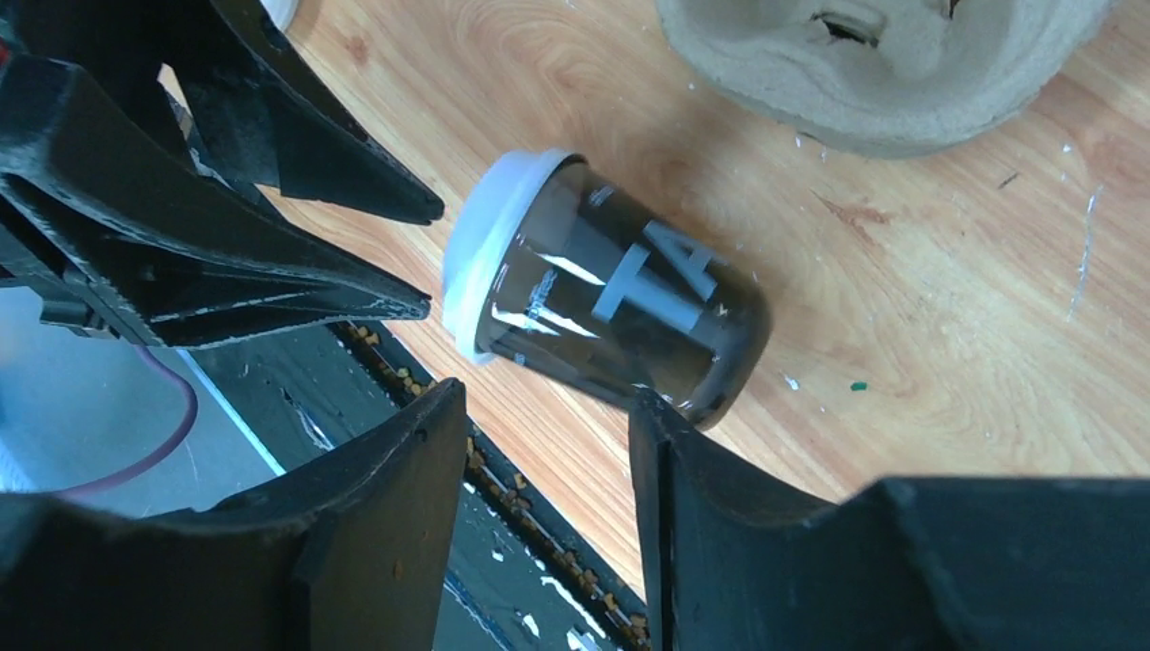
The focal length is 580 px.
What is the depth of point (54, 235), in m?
0.11
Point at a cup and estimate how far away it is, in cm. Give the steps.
Pixel: (589, 294)
Edge pixels: (452, 235), (768, 333)
Apparent span = sqrt((768 - 452)^2 + (333 - 235)^2) = 331 px
Actual span: about 10.8 cm
Depth = focal length * actual span / apparent span = 580 * 10.8 / 331 = 18.9 cm
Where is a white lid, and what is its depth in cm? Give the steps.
Pixel: (492, 213)
Edge pixels: (455, 339), (528, 152)
Apparent span = sqrt((528 - 455)^2 + (339 - 152)^2) = 201 px
Actual span: about 6.3 cm
Depth = focal length * actual span / apparent span = 580 * 6.3 / 201 = 18.2 cm
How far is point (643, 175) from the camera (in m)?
0.25
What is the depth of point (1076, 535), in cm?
3.3
